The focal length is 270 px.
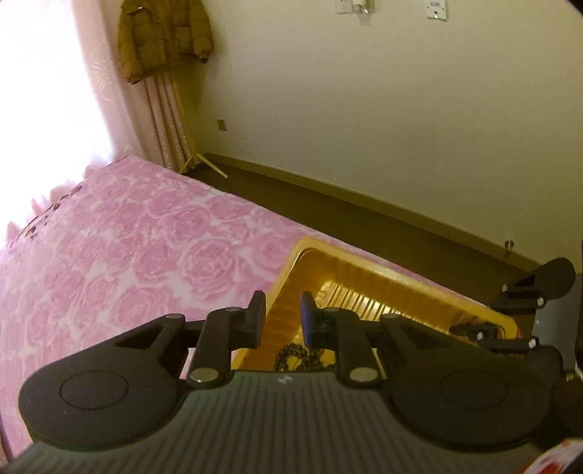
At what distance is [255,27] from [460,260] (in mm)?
1608

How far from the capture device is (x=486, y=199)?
0.984 meters

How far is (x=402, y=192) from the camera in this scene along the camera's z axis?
127.5cm

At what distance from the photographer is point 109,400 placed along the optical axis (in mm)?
43

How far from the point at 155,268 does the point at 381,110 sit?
3.585 feet

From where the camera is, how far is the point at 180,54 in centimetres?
130.3

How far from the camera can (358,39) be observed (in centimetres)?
91.8

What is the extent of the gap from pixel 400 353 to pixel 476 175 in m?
1.237

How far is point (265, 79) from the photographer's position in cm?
135.7

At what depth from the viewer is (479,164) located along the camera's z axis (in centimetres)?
92.3

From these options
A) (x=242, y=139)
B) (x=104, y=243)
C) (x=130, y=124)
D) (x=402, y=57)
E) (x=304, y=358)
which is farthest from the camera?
(x=242, y=139)

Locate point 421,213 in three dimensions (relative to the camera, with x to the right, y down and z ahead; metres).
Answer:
(0.702, -0.089, 1.267)

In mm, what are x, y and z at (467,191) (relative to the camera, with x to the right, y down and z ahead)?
(837, -176, 1033)

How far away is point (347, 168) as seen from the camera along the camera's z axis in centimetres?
140.7

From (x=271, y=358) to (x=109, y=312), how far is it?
0.342 metres

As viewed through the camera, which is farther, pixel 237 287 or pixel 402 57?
pixel 402 57

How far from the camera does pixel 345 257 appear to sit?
26.6 cm

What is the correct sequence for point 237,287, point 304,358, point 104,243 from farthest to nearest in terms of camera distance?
point 104,243
point 237,287
point 304,358

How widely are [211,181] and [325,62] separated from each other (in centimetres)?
115.6

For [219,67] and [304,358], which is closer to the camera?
[304,358]

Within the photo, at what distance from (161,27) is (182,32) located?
0.142 m

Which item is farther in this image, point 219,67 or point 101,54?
point 219,67

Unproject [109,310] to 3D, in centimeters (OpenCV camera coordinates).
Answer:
(-33.7, 15.4, 42.8)
